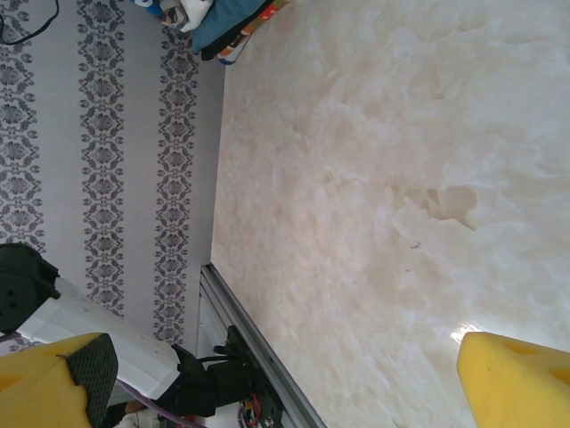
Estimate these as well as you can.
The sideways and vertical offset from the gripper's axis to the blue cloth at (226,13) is 7.0 centimeters left and 11.2 centimeters up.
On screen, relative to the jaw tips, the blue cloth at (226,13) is higher.
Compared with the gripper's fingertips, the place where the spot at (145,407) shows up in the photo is lower.
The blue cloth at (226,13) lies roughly 44.3 centimeters from the fingertips.
